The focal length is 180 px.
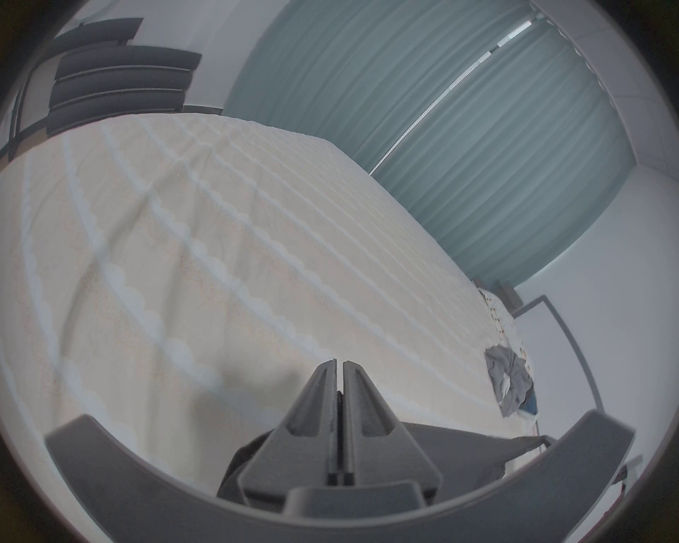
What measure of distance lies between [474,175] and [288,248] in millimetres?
1504

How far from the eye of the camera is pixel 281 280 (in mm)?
201

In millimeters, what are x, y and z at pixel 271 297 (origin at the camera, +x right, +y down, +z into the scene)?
(-68, 27, 181)

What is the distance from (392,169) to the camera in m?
1.233

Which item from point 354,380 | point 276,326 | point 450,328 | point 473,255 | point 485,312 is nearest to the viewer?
point 354,380

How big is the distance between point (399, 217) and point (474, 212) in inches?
36.03

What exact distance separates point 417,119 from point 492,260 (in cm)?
130.5

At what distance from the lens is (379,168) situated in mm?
1256

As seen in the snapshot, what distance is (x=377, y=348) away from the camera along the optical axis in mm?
231

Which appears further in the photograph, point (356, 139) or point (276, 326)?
point (356, 139)

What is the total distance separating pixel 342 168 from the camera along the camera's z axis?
714 mm

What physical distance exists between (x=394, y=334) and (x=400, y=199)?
1.304 metres

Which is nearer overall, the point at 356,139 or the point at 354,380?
the point at 354,380

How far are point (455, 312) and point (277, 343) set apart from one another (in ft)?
1.865

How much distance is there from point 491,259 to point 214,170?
1.886 m

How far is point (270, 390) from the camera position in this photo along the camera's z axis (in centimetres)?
12.9

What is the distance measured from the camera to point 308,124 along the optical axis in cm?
123.1

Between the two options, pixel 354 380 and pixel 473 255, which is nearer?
pixel 354 380

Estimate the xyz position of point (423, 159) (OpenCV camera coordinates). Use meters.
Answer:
(0.619, -0.811, 1.134)

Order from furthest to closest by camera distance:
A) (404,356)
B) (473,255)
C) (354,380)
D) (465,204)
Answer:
(473,255) > (465,204) > (404,356) > (354,380)

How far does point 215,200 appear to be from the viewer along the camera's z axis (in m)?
0.203

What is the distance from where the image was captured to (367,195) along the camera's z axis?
0.674 meters

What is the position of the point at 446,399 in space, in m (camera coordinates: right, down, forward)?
(0.189, 0.223, 0.249)
